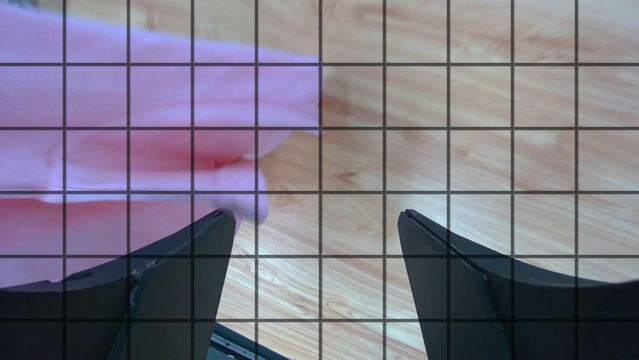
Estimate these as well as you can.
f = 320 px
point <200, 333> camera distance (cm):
11.0
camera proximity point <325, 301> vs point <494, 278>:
point <494, 278>
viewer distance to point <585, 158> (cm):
27.4
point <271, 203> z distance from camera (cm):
33.9
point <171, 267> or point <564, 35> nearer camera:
point <171, 267>
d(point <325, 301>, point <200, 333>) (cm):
23.5
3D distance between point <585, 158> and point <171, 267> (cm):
33.2
